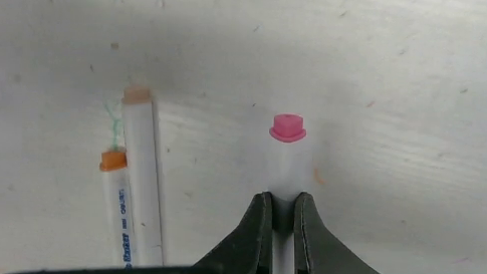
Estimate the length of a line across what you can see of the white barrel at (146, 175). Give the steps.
True size ≈ 1.3 cm
Edges: (130, 177), (156, 175)
Apparent size = √((156 - 130)² + (177 - 175)²) = 26 px
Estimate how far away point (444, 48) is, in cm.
16.7
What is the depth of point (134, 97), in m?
0.180
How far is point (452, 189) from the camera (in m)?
0.184
